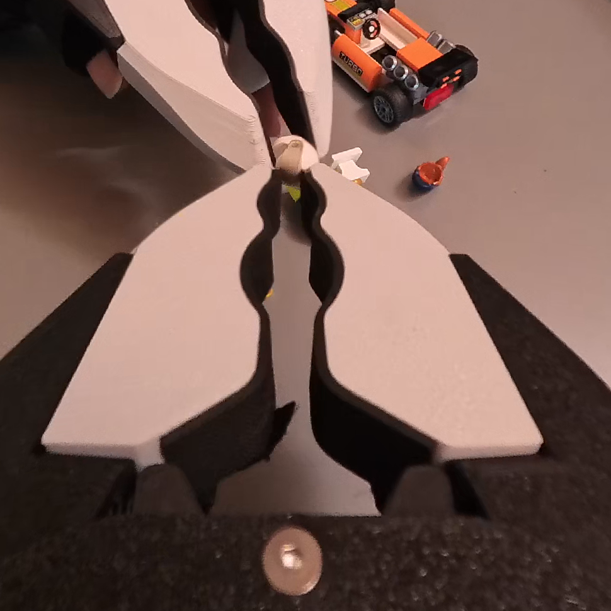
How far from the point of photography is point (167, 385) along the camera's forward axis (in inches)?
2.92

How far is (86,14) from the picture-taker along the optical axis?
0.395ft

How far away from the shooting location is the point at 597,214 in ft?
0.750

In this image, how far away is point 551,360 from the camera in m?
0.079

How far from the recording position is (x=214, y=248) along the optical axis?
96mm

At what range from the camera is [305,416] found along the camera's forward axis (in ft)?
0.661

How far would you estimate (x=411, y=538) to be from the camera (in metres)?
0.057

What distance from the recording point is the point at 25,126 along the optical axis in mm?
249

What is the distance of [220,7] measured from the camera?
0.164 metres

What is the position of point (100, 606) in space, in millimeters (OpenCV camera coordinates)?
(-19, 26, 53)
